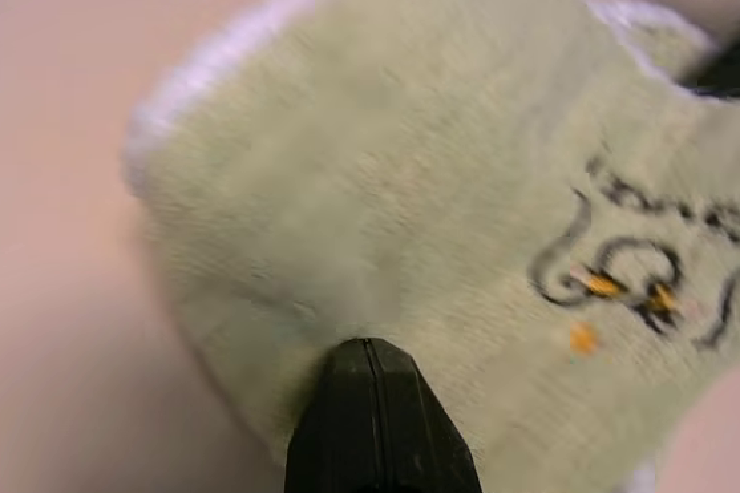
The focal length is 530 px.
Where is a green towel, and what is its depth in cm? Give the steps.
Location: (443, 170)
Endpoints: (268, 41), (665, 438)
Size in the image = √((665 − 268)² + (438 − 41)²) = 561 px
Real size ≈ 13.4 cm
Distance = focal length × real size / size in the image = 530 × 13.4 / 561 = 12.7 cm
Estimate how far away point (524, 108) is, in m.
0.125
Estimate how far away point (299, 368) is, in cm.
11.3
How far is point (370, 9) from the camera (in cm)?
11.9
